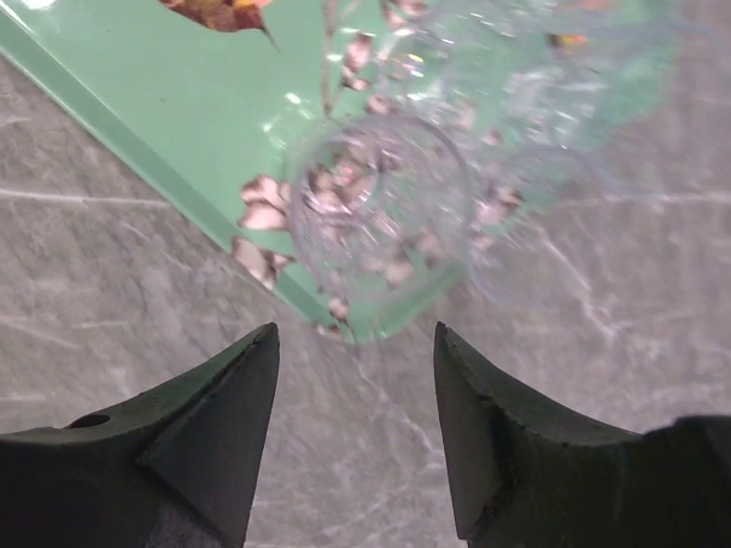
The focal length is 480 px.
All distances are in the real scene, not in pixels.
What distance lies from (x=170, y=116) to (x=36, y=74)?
59 millimetres

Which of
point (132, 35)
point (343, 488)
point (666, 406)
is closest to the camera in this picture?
point (132, 35)

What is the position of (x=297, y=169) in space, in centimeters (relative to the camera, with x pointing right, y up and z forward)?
(-4.0, 6.1, 27.8)

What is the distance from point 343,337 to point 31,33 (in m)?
0.23

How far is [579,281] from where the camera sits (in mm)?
386

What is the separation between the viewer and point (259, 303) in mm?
309

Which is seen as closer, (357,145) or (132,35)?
(132,35)

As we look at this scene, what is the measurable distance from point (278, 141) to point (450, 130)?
107 millimetres

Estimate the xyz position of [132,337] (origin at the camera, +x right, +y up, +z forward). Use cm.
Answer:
(-14.3, -3.9, 29.2)

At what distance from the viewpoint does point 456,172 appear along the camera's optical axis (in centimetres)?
31.0

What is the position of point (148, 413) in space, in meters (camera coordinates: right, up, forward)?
(-0.036, -0.023, 0.079)

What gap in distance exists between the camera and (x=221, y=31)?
24.0 cm

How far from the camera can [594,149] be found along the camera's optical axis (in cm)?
34.0

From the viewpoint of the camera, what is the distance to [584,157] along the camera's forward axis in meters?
0.34

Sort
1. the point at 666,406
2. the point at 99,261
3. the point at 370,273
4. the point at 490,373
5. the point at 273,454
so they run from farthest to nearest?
the point at 666,406, the point at 273,454, the point at 370,273, the point at 99,261, the point at 490,373

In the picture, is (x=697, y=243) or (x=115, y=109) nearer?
(x=115, y=109)

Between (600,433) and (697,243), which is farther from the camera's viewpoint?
(697,243)

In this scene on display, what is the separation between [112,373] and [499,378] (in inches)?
10.84

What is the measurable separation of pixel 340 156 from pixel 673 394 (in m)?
0.44

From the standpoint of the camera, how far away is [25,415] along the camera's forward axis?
290mm

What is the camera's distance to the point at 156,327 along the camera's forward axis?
0.29m

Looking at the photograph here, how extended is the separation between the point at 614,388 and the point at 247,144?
403 millimetres

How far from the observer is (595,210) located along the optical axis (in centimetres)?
36.3
